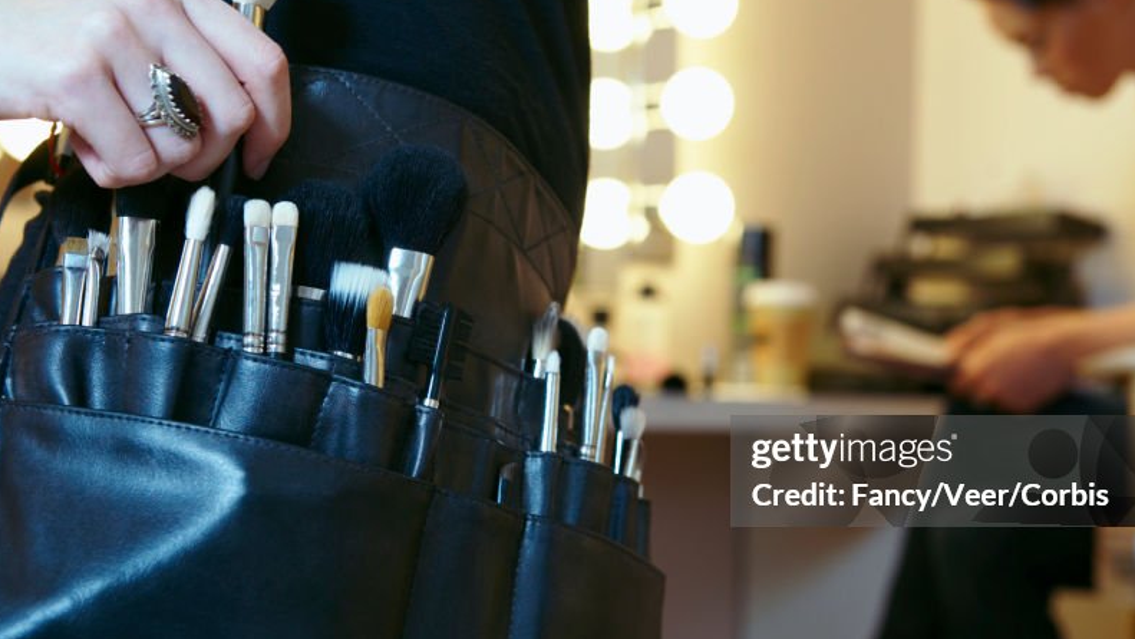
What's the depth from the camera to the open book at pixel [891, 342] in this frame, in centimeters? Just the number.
264
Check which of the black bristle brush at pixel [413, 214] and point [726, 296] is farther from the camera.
point [726, 296]
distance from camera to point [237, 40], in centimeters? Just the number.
81
